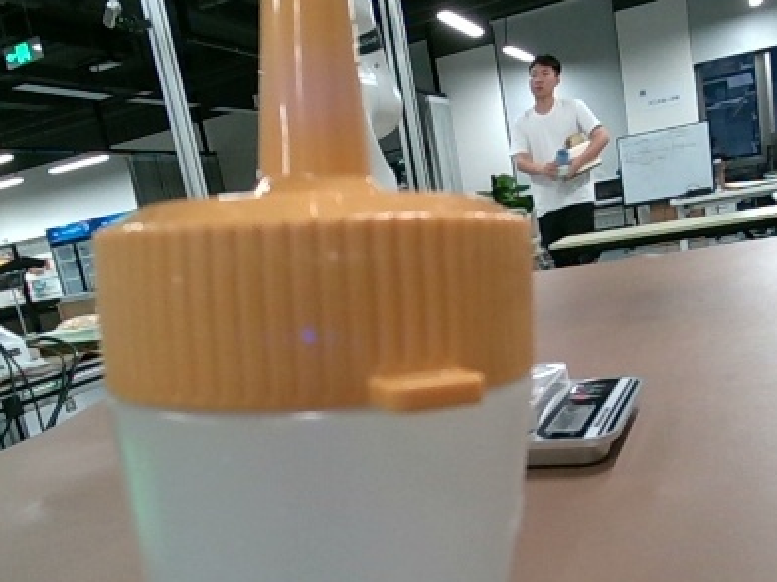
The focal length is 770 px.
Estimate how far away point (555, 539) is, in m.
0.366
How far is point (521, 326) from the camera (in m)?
0.081
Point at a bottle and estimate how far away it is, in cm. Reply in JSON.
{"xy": [316, 336], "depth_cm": 6.9}
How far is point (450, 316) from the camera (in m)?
0.073
